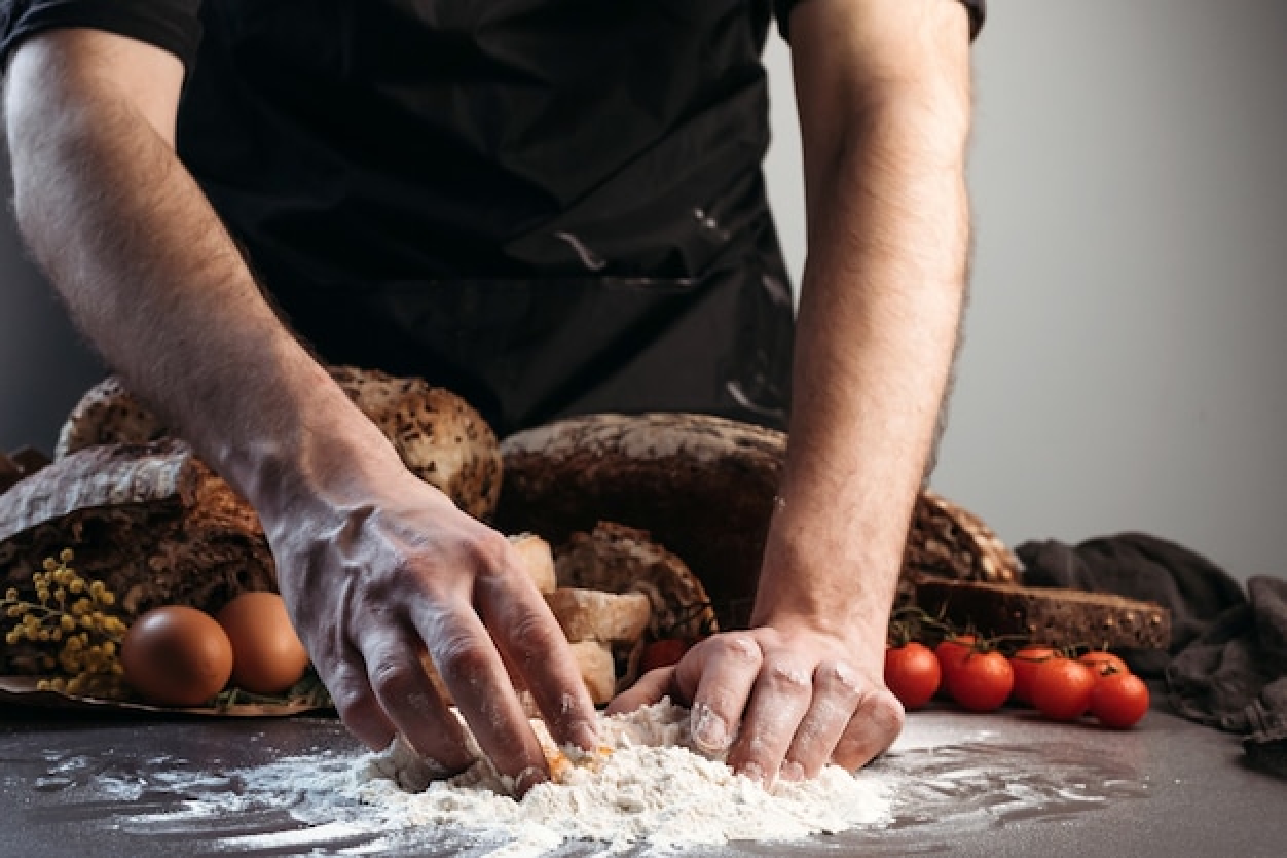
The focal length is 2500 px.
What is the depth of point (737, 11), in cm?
149.1
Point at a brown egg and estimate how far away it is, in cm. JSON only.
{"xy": [177, 657], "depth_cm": 116.3}
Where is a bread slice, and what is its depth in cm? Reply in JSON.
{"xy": [1047, 614], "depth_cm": 133.9}
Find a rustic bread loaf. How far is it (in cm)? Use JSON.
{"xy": [702, 496], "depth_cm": 137.9}
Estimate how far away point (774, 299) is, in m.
1.565
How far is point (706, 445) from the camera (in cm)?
138.2
